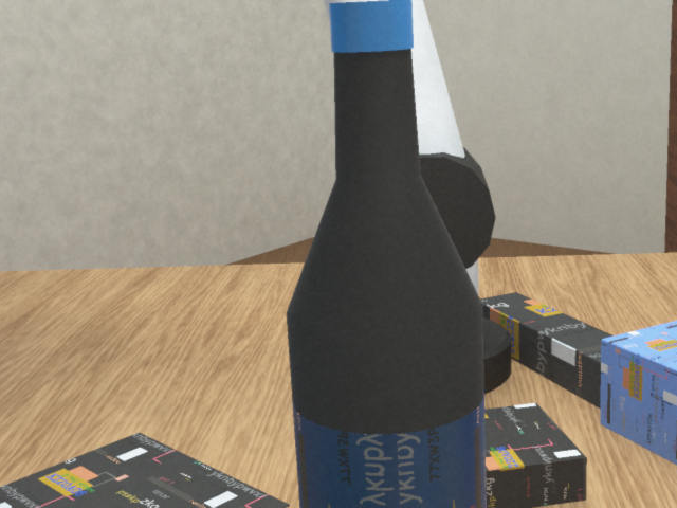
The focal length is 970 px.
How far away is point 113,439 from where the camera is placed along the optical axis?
717 millimetres

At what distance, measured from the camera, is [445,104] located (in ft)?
2.408

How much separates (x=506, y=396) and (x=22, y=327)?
20.14 inches

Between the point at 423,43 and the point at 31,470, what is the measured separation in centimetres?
41.3

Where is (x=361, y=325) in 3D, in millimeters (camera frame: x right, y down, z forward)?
(8, 25, 342)

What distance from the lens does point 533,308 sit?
841 millimetres

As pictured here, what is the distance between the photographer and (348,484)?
358 millimetres

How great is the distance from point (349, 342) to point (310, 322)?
0.019 meters

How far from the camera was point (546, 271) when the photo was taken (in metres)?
1.086

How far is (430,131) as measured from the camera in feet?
2.373

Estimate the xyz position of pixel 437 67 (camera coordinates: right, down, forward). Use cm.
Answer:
(7.4, -14.1, 73.0)

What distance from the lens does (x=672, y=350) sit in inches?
25.41

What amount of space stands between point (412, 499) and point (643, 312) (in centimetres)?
63.3

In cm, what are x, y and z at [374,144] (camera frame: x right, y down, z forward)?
(1.3, -3.9, 34.6)

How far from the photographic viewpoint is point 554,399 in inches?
29.18

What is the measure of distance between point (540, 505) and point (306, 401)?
10.90 inches

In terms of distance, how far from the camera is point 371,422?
34.9 cm
